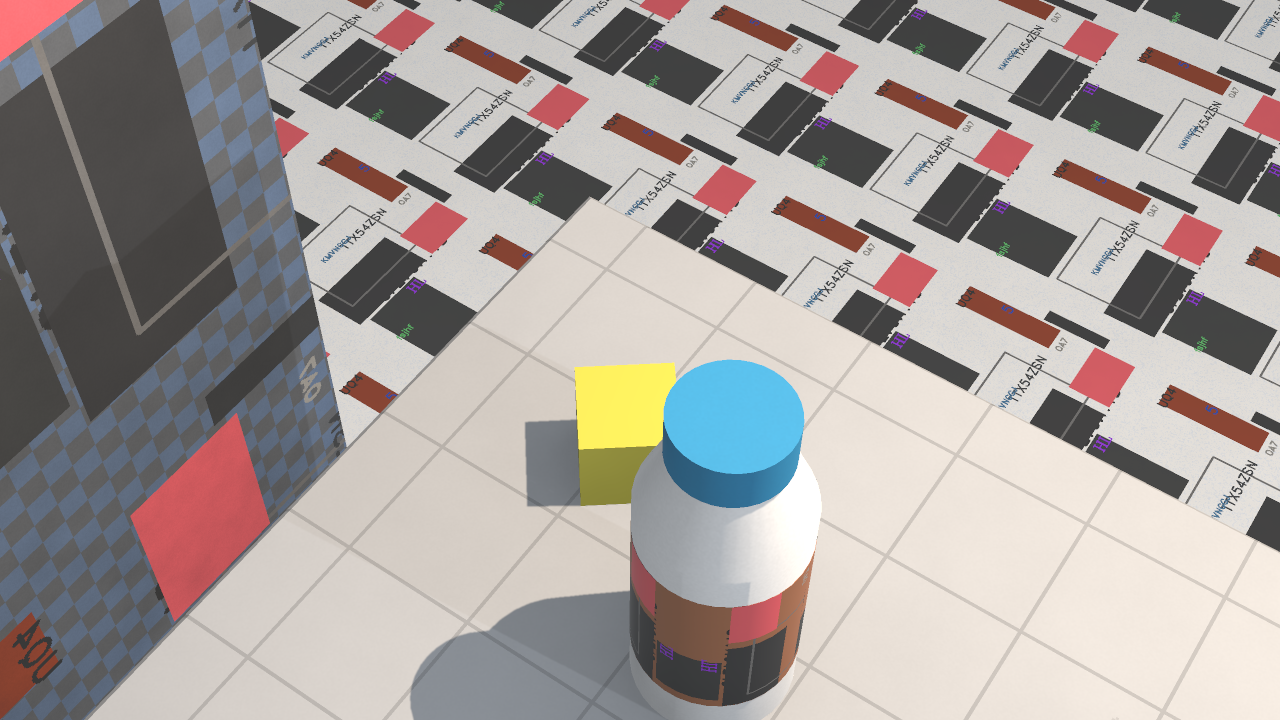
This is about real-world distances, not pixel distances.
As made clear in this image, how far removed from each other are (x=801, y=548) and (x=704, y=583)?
0.023 metres

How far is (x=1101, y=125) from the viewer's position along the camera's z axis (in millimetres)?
1881

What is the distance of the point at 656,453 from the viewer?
1.256ft

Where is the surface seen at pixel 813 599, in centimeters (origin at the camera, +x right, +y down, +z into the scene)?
(4.7, 6.4, 46.0)

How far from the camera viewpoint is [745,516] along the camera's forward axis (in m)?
0.368

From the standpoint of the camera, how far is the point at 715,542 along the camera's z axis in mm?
372

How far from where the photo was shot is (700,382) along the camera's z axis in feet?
1.212

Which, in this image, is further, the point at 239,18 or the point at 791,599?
the point at 239,18

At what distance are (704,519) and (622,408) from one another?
0.323 feet

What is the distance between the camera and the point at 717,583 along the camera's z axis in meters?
0.377

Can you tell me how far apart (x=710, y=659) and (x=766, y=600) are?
0.090 ft

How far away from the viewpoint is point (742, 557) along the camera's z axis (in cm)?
37.4

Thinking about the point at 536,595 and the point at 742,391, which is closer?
the point at 742,391

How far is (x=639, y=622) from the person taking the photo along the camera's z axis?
16.34 inches

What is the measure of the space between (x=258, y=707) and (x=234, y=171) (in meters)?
0.274

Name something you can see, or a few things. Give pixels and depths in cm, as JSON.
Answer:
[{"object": "block", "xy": [618, 426], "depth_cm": 46.0}]

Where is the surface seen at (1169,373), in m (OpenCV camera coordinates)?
(0.517, 0.013, 1.672)

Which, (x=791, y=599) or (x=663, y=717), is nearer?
(x=791, y=599)
